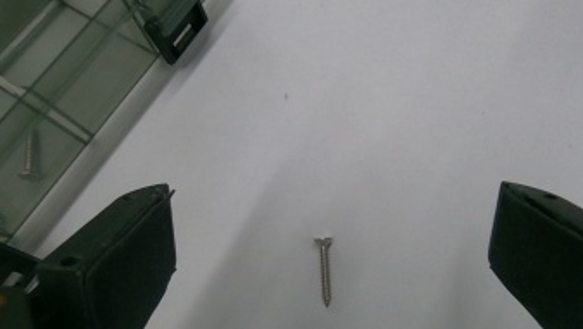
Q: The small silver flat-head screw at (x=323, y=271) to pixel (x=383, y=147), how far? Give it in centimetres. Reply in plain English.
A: About 5.5 centimeters.
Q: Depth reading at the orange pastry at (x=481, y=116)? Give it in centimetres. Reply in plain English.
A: I'd need a view that shows the orange pastry, and this one doesn't.
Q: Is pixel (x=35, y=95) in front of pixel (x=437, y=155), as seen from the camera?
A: yep
